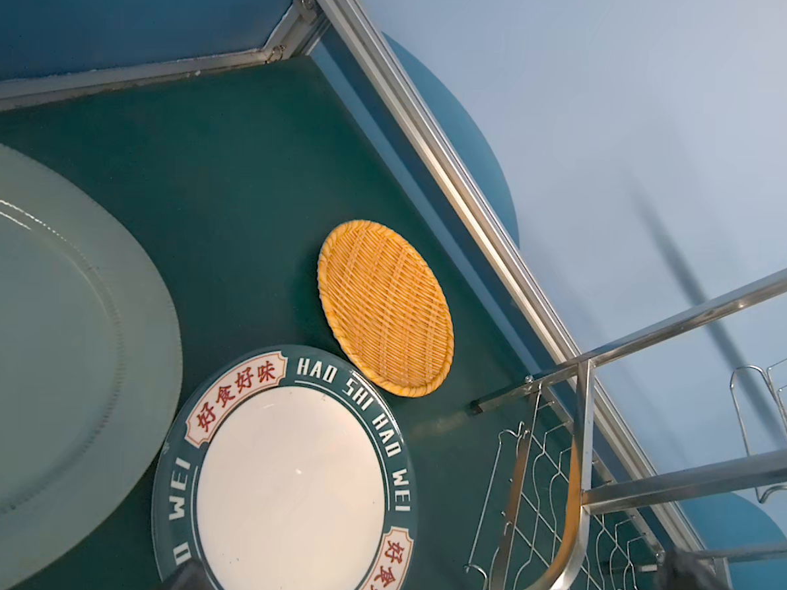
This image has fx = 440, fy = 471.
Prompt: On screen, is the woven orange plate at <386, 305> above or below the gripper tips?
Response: above

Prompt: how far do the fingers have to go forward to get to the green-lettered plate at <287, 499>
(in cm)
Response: 14.7

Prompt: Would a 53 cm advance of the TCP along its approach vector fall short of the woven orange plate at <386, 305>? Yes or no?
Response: no

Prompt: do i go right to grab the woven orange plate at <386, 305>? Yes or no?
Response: no

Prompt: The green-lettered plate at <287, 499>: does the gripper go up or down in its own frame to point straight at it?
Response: down

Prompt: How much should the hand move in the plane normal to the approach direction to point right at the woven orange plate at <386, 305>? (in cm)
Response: left 4.7, down 11.2

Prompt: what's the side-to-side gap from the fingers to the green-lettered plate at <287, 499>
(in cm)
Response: left 9.7

